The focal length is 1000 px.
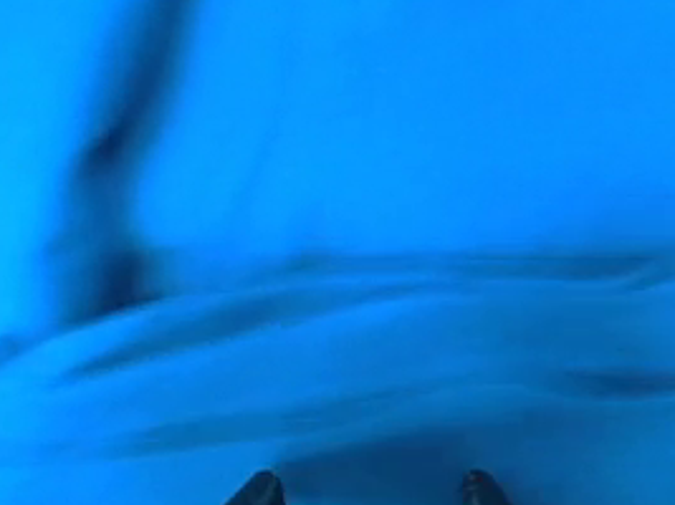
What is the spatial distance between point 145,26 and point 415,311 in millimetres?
58

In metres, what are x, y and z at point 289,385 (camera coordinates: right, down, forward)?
(-0.007, 0.020, 0.151)

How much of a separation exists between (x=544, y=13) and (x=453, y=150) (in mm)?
22

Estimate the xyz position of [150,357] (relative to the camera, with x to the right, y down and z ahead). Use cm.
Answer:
(-2.9, 1.7, 15.9)

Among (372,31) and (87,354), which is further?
(87,354)

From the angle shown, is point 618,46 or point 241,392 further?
point 241,392

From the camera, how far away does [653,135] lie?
0.422ft

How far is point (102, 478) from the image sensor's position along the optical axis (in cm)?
17.5

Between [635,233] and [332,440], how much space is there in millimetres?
56

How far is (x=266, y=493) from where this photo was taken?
13.6cm

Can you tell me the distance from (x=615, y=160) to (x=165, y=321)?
0.072 metres

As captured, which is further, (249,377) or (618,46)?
(249,377)

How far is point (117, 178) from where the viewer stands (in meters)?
0.161

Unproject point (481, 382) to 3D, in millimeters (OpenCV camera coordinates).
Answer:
(21, 19, 140)

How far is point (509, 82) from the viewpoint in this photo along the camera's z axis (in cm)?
13.4

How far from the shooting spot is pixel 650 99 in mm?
128

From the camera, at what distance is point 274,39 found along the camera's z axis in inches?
5.73

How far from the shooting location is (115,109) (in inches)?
6.14

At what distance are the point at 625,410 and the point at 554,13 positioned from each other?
0.054 meters

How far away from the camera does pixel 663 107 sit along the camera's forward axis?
0.418 ft

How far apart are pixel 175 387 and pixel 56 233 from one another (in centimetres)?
3.0
